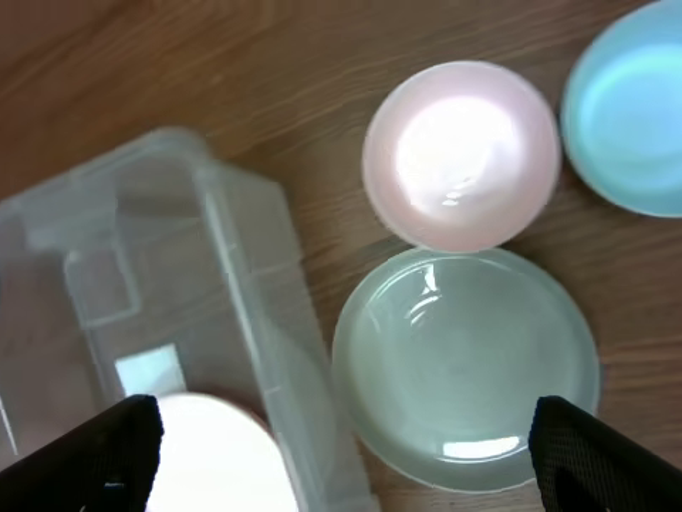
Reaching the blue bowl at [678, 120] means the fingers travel 21 cm to the right, 3 cm up and 23 cm forward.
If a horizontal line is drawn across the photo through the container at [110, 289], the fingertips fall below it.
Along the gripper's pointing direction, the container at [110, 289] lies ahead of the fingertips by 31 cm.
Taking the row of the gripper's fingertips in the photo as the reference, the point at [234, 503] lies below it.
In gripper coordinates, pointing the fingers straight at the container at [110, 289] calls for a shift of 22 cm to the left and 14 cm down.
